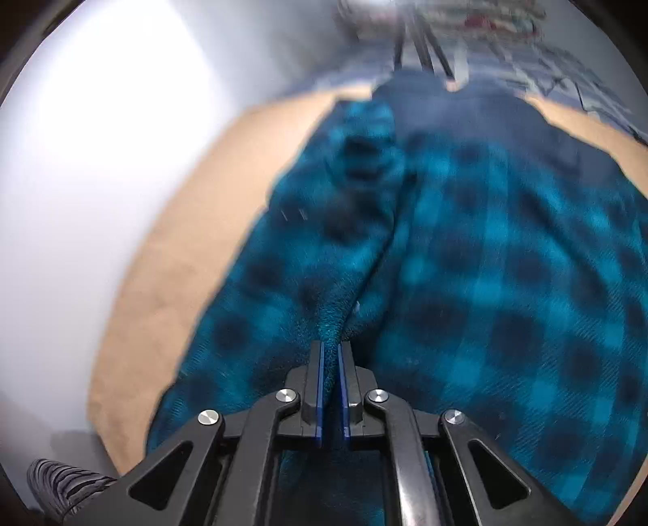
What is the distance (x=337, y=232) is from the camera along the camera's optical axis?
0.544 feet

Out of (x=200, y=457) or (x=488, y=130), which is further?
(x=488, y=130)

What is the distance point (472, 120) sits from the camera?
187 mm

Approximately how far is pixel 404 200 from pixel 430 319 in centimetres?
9.3

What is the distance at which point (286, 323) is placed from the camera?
0.155 m

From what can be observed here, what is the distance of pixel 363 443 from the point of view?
68mm

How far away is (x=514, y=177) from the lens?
14.9cm

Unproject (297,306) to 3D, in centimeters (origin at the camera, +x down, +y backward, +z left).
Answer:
(1.9, -15.7, 1.8)

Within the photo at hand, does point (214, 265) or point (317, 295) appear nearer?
point (317, 295)

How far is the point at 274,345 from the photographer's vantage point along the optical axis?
152 millimetres

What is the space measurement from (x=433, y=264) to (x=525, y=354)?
0.085 meters

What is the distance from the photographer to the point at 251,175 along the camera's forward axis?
0.302m

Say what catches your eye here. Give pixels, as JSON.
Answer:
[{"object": "stand", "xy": [421, 48]}, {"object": "white wall", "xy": [81, 161]}]

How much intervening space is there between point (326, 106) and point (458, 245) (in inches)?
12.27

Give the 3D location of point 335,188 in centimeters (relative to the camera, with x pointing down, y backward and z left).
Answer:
(-6.5, -17.8, -0.8)

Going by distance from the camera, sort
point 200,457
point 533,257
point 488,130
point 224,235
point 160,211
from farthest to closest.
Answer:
point 160,211 > point 224,235 > point 488,130 > point 533,257 > point 200,457

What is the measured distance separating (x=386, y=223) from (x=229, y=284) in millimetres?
129

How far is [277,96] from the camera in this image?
51.0 cm
